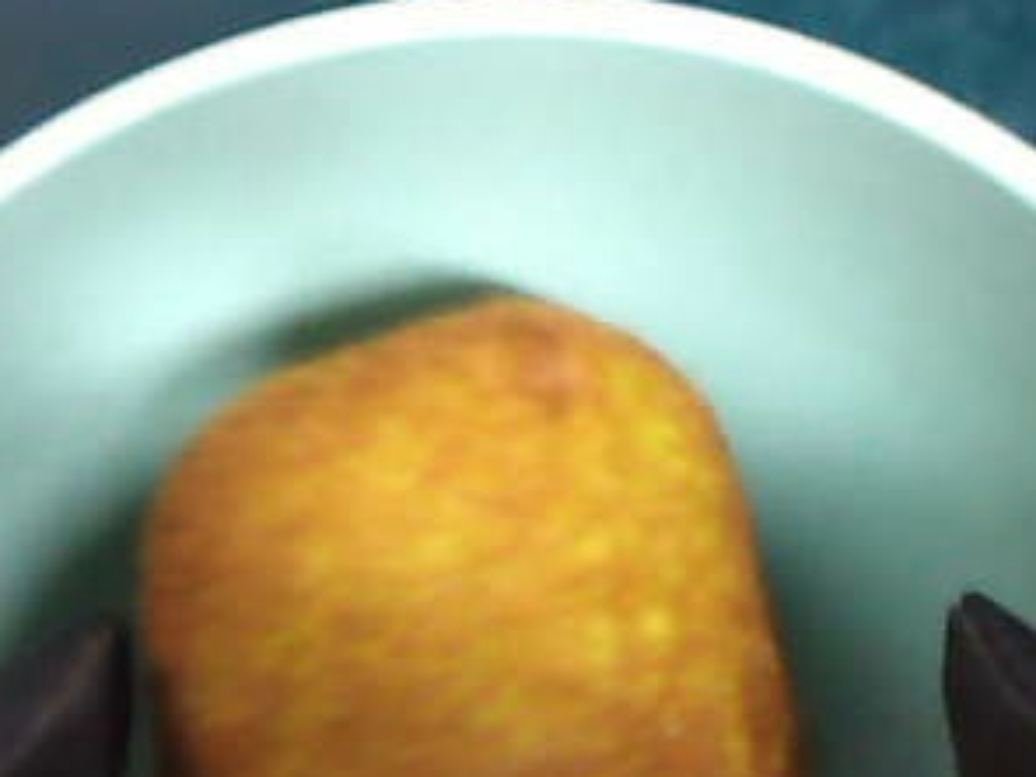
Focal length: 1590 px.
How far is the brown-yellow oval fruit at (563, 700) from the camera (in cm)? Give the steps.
Physical span ≈ 5.0 cm
Edges: (150, 709), (794, 696)
Span in the image = sqrt((794 - 150)^2 + (709 - 696)^2) = 644 px
Distance = focal length * physical span / span in the image = 1590 * 5.0 / 644 = 12.3 cm
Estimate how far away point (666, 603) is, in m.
0.119
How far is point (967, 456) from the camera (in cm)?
13.6
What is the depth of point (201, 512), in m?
0.125
